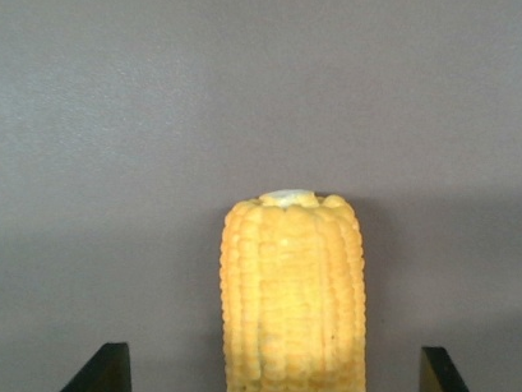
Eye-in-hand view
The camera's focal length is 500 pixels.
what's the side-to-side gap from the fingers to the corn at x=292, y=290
right by 0.5 centimeters
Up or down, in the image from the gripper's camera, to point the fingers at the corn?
up
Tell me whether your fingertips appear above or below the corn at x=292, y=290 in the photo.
below
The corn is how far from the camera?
15.9 centimeters
